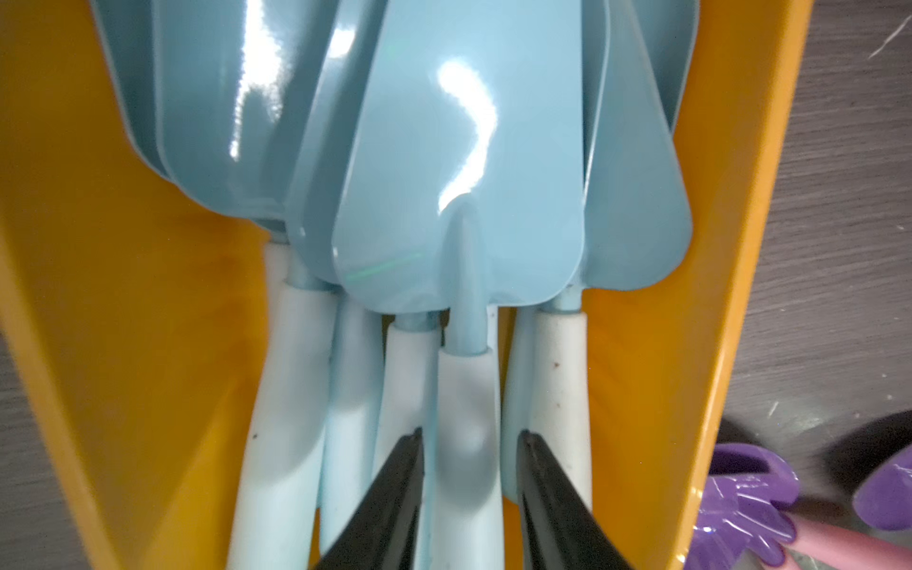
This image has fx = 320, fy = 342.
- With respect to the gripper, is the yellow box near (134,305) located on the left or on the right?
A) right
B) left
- B) left
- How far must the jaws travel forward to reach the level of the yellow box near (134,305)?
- 0.9 cm
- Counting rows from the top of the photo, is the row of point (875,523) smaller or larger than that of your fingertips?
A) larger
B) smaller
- A) larger
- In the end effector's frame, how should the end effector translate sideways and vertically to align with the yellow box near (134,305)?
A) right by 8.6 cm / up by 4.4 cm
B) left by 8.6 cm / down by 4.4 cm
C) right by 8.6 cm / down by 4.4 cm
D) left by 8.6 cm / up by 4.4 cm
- D) left by 8.6 cm / up by 4.4 cm
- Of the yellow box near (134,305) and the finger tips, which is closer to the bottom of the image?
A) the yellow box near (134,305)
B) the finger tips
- B) the finger tips
